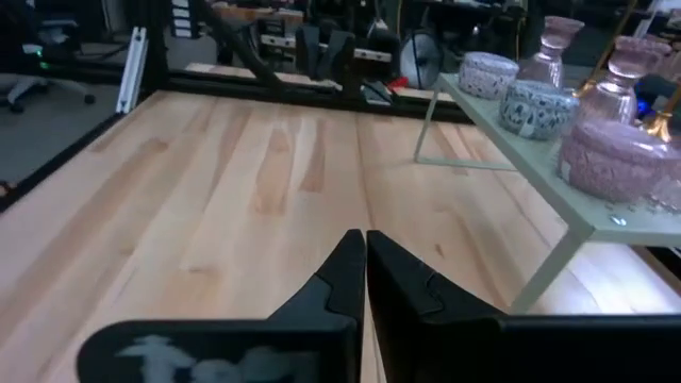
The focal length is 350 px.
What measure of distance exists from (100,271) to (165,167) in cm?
17.7

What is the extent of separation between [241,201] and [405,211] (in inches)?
7.87

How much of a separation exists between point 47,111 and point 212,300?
2469mm

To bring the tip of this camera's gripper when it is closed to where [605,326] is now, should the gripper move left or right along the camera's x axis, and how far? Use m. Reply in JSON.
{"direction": "right", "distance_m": 0.017}

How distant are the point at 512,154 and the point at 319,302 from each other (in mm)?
285

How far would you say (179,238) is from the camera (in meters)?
0.346

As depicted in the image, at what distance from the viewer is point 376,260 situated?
88 mm

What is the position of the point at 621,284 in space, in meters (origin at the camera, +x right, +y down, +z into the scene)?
(0.307, 0.103, 0.373)

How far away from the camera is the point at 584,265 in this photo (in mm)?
392

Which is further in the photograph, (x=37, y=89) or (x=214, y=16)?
(x=37, y=89)

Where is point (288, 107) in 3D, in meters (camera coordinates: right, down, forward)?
(-0.096, -0.155, 0.659)

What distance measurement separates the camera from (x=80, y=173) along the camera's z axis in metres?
0.409

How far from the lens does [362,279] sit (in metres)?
0.073

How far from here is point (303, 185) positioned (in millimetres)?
451

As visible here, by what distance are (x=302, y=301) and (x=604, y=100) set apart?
359 millimetres

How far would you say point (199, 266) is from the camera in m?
0.320

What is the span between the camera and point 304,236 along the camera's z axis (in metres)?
0.373

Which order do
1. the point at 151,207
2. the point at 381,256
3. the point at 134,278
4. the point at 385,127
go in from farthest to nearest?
the point at 385,127 → the point at 151,207 → the point at 134,278 → the point at 381,256

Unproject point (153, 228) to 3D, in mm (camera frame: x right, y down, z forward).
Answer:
(-190, 39, 353)

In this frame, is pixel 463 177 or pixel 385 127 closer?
pixel 463 177

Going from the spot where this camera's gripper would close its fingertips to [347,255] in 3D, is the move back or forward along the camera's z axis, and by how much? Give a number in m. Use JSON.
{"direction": "back", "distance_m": 0.024}

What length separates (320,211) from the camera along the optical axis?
0.411 m

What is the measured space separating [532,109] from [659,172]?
10.7 cm

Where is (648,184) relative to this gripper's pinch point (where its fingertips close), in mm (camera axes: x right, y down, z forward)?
(194, -22, 118)

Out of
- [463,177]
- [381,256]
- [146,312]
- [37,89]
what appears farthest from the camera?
[37,89]

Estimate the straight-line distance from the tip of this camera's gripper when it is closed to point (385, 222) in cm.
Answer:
30.4

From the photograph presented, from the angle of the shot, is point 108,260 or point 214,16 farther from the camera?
point 214,16
